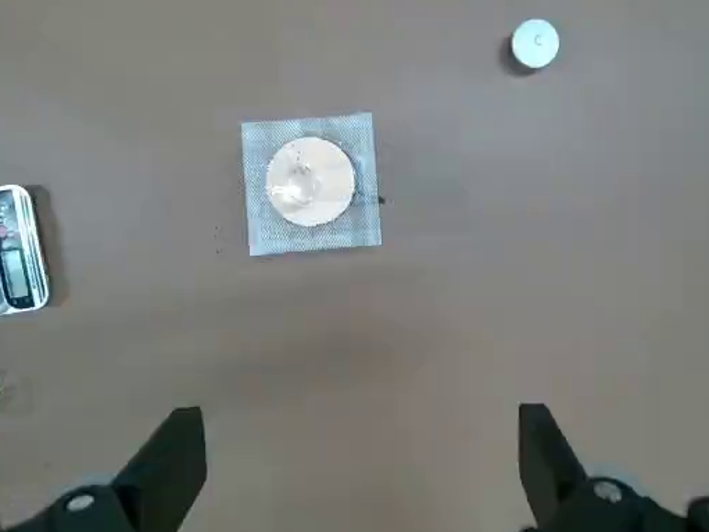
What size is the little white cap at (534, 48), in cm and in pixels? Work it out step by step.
True size ≈ 5.3 cm
Endpoints: (534, 20), (534, 68)
Size in the image = 68 − 20 = 48 px
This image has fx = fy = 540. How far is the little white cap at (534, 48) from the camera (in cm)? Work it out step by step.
Distance = focal length × true size ÷ size in the image = 540 × 5.3 ÷ 48 = 59.6 cm
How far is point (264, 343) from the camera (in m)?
0.647
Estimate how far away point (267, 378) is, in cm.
64.9
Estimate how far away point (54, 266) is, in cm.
64.5
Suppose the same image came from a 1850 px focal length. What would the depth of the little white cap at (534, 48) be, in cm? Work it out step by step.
Distance = focal length × true size ÷ size in the image = 1850 × 5.3 ÷ 48 = 204.3 cm
